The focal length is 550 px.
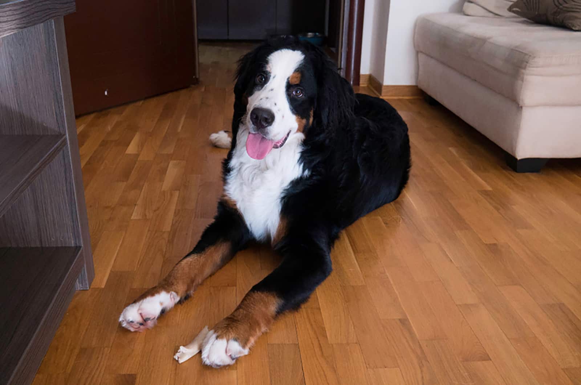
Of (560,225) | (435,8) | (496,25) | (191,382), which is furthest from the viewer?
(435,8)

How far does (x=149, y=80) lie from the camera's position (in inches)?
152

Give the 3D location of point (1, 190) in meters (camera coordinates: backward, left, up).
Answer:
(-1.17, 0.61, 0.00)

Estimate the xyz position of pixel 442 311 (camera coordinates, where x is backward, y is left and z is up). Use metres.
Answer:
(-1.62, -0.44, -0.35)

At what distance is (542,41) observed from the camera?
2.53m

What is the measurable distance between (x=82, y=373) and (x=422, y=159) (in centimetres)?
201

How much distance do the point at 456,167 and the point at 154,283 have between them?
1.68 meters

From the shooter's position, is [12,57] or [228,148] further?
[228,148]

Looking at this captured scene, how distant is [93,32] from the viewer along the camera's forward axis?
3.36 meters

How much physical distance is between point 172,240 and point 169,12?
8.19 ft

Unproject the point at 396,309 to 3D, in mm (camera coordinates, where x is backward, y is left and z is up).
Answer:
(-1623, -311, -342)

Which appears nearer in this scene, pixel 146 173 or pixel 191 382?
pixel 191 382

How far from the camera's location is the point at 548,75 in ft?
7.97

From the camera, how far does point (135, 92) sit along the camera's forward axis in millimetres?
3754

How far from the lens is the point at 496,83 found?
2.71m

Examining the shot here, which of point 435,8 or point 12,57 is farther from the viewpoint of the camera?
point 435,8

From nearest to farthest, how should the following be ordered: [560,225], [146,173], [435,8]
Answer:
[560,225] < [146,173] < [435,8]

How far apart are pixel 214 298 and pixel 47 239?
20.4 inches

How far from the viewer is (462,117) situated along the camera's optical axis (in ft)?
10.5

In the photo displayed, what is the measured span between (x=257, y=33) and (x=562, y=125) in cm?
441

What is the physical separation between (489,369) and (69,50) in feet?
9.36

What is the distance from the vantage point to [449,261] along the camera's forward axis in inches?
74.5

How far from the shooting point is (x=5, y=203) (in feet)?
3.72
